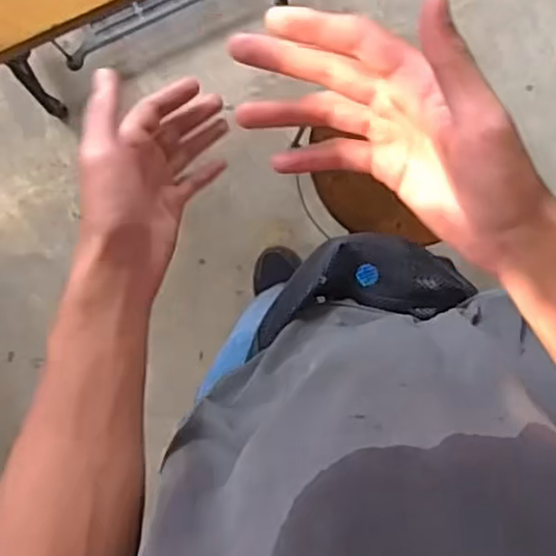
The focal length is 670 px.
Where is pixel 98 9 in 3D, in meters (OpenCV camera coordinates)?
(-0.168, -0.261, 0.673)

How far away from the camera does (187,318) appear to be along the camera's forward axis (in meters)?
1.449

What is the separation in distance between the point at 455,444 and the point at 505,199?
13.9 centimetres

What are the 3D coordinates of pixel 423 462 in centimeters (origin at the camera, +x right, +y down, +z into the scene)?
(7.7, 9.4, 34.6)

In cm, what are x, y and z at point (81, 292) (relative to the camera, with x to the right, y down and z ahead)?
(-11.2, 0.6, 43.4)

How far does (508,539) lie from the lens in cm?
27.9

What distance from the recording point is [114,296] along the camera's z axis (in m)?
0.442

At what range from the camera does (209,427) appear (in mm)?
477

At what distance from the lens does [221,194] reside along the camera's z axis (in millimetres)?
1395

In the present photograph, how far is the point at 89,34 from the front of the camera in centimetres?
134.6

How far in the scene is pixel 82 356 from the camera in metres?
0.431

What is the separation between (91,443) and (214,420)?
0.083 metres

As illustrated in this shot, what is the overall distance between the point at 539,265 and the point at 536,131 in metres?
1.167

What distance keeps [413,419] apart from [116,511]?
18.0cm

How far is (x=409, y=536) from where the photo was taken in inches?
11.78

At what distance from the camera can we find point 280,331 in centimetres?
55.8

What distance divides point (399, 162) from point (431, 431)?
151 millimetres
